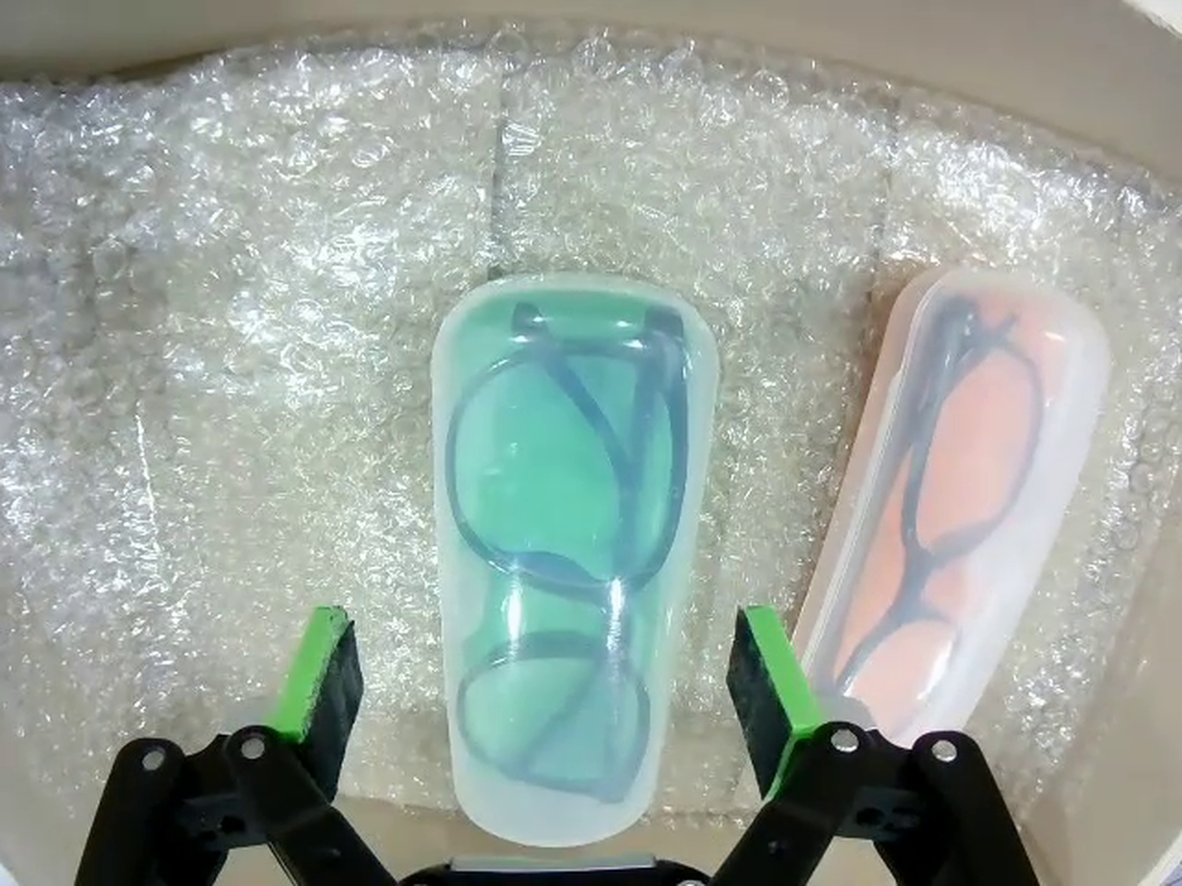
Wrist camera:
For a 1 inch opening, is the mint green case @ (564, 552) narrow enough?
no
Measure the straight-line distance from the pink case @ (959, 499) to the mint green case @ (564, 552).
3.9 inches
